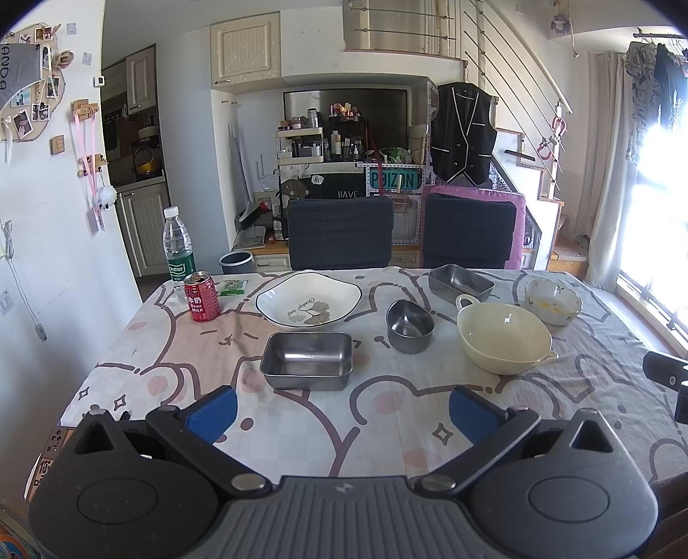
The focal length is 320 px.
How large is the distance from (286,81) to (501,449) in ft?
7.938

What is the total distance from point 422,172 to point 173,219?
184.9 cm

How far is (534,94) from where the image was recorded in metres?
1.617

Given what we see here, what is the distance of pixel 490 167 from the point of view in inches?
76.36

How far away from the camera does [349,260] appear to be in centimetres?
120.3

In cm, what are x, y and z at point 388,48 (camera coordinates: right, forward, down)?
(36.3, 185.6, -208.4)

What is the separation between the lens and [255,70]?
1.572 meters

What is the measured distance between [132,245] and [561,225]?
3.890m

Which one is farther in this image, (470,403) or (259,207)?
(259,207)

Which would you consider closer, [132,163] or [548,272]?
[548,272]

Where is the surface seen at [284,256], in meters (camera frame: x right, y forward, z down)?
(-0.423, 2.294, -0.425)

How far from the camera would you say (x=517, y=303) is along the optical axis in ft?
2.196

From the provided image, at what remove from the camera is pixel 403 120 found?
7.205ft

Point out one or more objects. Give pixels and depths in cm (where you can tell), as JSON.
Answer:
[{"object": "white shallow dish", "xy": [309, 304], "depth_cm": 68.8}, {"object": "small green packet", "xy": [232, 287], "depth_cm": 76.0}, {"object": "desk", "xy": [387, 413], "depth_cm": 43.7}, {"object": "small dark steel cup-bowl", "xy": [409, 326]}, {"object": "clear plastic water bottle", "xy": [177, 247]}, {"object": "red drink can", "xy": [201, 303], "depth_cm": 61.4}]

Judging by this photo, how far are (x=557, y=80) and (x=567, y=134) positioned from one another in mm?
545

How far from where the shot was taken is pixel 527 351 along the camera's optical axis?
521 mm

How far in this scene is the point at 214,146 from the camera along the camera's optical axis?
185.8 centimetres

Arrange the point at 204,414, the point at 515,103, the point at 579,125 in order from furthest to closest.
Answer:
the point at 579,125, the point at 515,103, the point at 204,414
